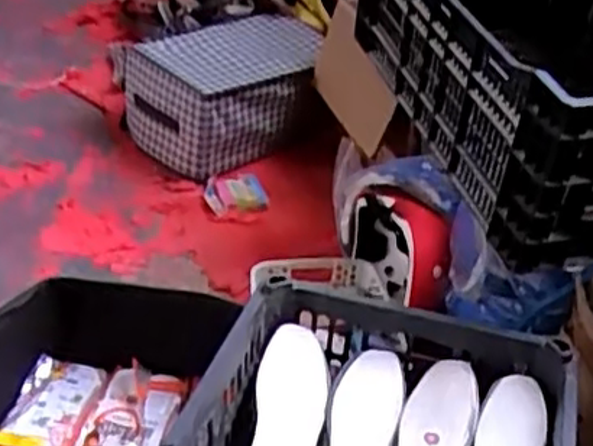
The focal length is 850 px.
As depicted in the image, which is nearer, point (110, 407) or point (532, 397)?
point (532, 397)

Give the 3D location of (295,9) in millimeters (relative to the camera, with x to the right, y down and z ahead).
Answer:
(0, -499, 1990)

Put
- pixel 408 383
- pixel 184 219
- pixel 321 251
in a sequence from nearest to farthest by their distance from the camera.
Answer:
1. pixel 408 383
2. pixel 321 251
3. pixel 184 219

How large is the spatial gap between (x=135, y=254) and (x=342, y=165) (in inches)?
15.46

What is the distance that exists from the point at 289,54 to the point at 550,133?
1.094m

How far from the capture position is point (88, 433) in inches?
41.60

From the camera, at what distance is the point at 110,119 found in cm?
205.5

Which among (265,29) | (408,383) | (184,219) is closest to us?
(408,383)

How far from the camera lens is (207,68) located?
199.6cm

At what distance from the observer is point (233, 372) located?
2.857 feet

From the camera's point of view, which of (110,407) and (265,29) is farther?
(265,29)

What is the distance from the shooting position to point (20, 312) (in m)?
1.087

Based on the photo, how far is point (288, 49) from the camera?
1.898 meters

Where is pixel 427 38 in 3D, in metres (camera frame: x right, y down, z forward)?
(0.175, -0.247, 1.125)

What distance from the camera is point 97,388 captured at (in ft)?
3.646

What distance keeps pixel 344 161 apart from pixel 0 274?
60.6 cm

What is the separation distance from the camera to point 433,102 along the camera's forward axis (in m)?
1.121

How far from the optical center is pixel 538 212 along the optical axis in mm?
898

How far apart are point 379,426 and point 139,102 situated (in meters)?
1.159

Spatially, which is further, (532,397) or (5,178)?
(5,178)

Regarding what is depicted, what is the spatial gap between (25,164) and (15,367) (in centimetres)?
77.2

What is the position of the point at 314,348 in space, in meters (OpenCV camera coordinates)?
(0.021, 0.141, 0.956)

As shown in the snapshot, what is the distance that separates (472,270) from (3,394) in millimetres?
610
